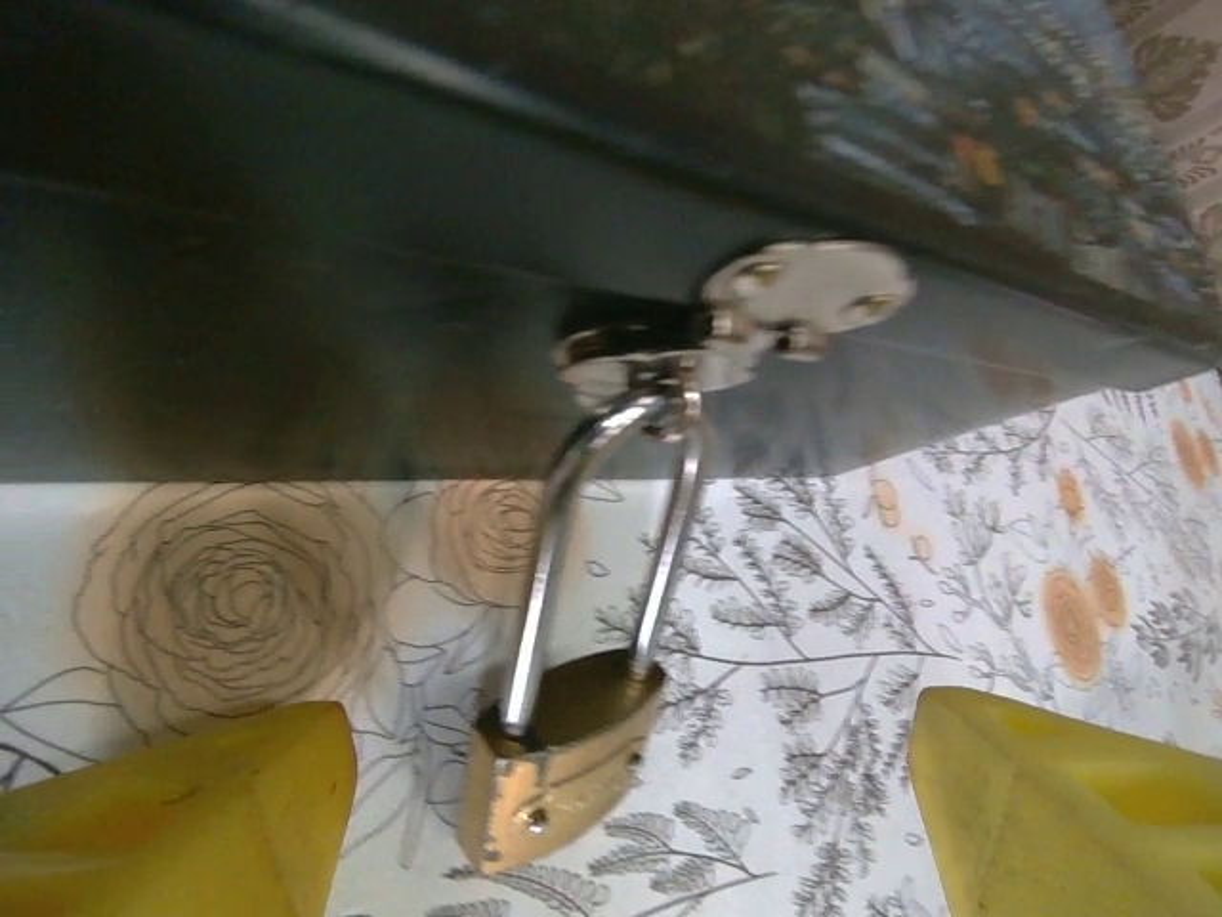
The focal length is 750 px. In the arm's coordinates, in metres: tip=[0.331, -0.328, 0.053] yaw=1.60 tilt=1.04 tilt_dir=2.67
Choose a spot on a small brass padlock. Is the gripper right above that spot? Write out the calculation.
Small brass padlock: pixel (558, 749)
Where the gripper would land: (593, 735)
Error right in the image ≈ -0.005 m
Error up in the image ≈ -0.002 m
Image right, in the arm's axes = (cos(yaw), sin(yaw)) = (cos(1.60), sin(1.60)) = (-0.029, 1.000)
Image up, in the arm's axes = (-sin(yaw), cos(yaw)) = (-1.000, -0.029)
Move = error right * image right + error up * image up = -0.005 * (-0.029, 1.000) + (-0.002) * (-1.000, -0.029) = (0.002, -0.005) m
Goal = tip + move = (0.331, -0.328) + (0.002, -0.005) = (0.333, -0.333) m
Length of the move = sqrt(0.002^2 + (-0.005)^2) = 0.005 m
Lined up (within 0.02 m)? 0.005 < 0.02, so yes
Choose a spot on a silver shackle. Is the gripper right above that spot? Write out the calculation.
Silver shackle: pixel (655, 405)
Where the gripper would land: (593, 735)
Error right in the image ≈ -0.016 m, after correcting for the viewing angle (in raw pixels, the point is right of the landing spot)
Error up in the image ≈ 0.030 m
Image right, in the arm's axes = (cos(yaw), sin(yaw)) = (cos(1.60), sin(1.60)) = (-0.029, 1.000)
Image up, in the arm's axes = (-sin(yaw), cos(yaw)) = (-1.000, -0.029)
Move = error right * image right + error up * image up = -0.016 * (-0.029, 1.000) + 0.030 * (-1.000, -0.029) = (-0.030, -0.017) m
Goal = tip + move = (0.331, -0.328) + (-0.030, -0.017) = (0.301, -0.345) m
Length of the move = sqrt((-0.030)^2 + (-0.017)^2) = 0.034 m
Lined up (within 0.02 m)? 0.034 >= 0.02, so no
